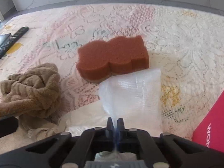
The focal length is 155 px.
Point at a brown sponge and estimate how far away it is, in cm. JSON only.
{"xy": [113, 57], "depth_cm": 24.2}
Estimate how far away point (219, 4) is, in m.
1.16
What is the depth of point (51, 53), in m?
0.33
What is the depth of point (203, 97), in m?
0.21
